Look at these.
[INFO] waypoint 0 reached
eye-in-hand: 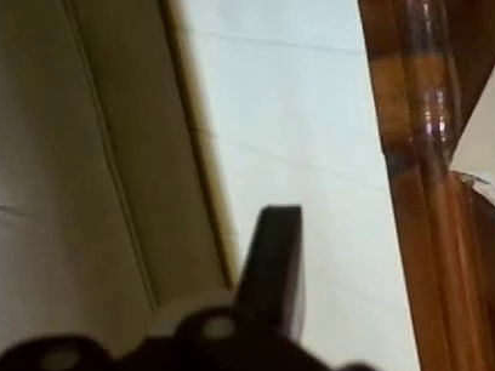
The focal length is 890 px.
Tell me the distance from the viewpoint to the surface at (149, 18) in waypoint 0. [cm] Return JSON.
{"value_cm": 64.9}
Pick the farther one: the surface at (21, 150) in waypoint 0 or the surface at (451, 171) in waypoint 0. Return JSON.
{"value": "surface at (21, 150) in waypoint 0"}
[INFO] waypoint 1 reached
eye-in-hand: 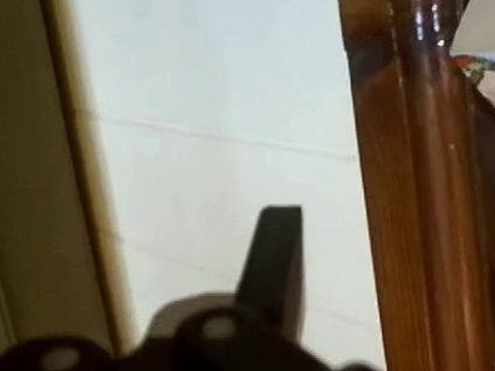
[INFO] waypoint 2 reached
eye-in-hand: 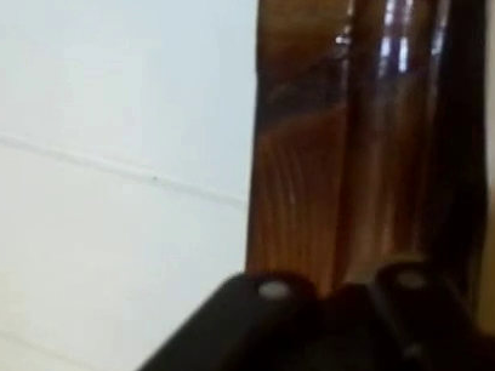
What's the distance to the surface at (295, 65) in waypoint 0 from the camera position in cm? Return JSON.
{"value_cm": 55.4}
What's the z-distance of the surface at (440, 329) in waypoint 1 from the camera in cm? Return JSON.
{"value_cm": 28.2}
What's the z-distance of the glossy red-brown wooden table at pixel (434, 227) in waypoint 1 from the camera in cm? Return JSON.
{"value_cm": 26.9}
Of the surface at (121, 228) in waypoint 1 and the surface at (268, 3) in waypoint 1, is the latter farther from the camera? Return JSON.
{"value": false}
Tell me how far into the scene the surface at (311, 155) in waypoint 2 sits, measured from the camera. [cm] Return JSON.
{"value_cm": 19.3}
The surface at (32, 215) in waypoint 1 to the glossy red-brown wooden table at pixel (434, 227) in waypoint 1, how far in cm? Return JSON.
{"value_cm": 34.3}
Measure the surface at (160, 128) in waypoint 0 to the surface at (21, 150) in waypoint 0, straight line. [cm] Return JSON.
{"value_cm": 10.3}
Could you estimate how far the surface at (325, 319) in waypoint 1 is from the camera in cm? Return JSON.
{"value_cm": 45.1}
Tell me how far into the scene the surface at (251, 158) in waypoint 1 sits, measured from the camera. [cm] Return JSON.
{"value_cm": 45.4}
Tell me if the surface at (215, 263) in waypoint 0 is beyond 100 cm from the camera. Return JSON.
{"value": false}
